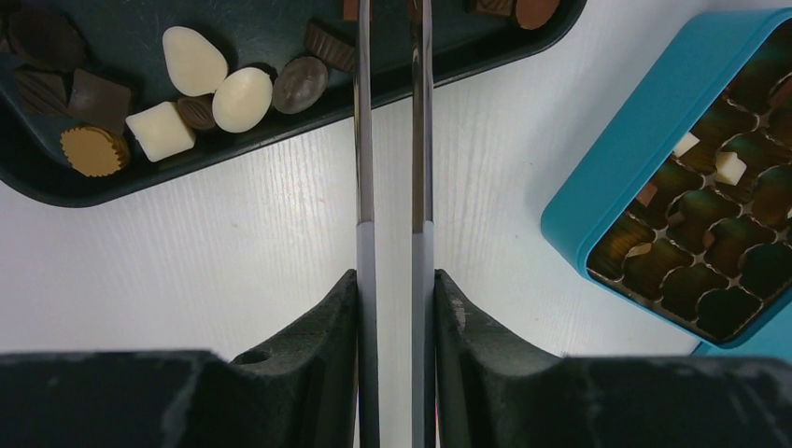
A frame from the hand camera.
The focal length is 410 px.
Someone sharing the camera's viewpoint is told to glance toward the black tray near 254,28. With 12 o'clock straight ahead, should they glance nearer 3 o'clock or 9 o'clock?
=> 9 o'clock
Does the white block near 163,134 come after or before the image centre in a left-to-right scan?
=> before
